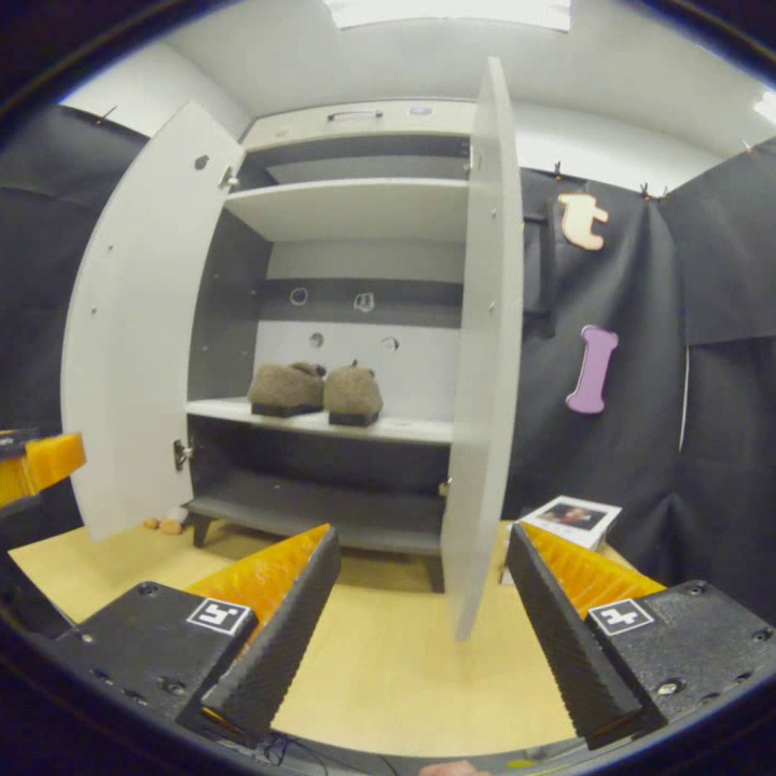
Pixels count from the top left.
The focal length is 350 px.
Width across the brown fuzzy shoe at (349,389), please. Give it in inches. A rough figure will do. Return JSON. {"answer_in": 3}
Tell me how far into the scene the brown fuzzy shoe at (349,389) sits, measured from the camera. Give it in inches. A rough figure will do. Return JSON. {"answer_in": 18}
